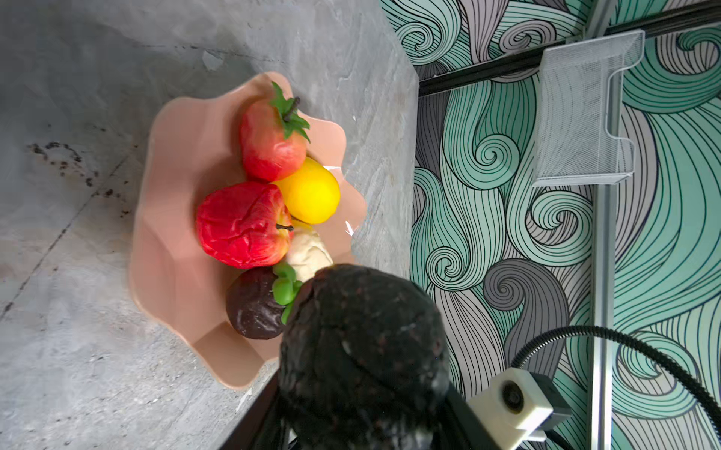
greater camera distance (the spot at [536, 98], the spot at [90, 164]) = the spot at [536, 98]
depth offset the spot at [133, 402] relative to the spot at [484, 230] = -0.48 m
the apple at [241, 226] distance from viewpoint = 0.19 m
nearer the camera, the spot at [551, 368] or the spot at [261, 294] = the spot at [261, 294]
